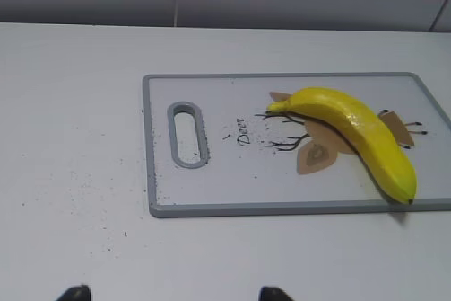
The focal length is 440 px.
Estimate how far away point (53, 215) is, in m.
0.42
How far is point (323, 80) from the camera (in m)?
0.57
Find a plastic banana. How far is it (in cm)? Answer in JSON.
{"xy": [328, 105], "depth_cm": 49.6}
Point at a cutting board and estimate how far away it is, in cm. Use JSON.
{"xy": [245, 162], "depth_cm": 47.4}
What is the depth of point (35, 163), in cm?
46.8
